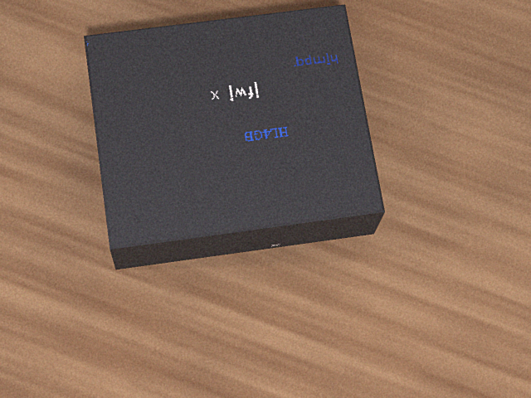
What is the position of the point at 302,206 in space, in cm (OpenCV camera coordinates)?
(1.1, 0.2, 37.6)

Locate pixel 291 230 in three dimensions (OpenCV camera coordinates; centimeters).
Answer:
(0.8, 1.0, 38.1)

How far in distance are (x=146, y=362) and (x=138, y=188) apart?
5.7 centimetres

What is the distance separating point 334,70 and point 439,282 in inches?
3.07

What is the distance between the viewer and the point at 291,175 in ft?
1.243

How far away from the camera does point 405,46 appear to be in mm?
424

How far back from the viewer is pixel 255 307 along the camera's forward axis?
0.394 m

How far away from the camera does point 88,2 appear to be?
1.388ft

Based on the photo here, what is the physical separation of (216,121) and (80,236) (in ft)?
0.197

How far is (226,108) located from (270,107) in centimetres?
1.4

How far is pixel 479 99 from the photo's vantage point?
419 millimetres

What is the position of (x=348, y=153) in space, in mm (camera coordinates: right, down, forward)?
(26, -14, 382)

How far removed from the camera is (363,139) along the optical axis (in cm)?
38.4

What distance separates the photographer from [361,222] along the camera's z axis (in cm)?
38.5

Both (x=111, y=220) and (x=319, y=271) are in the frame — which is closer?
(x=111, y=220)

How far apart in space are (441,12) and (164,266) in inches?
5.26

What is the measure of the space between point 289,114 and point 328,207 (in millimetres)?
33

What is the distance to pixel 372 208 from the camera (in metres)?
0.377

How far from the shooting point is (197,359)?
0.388m
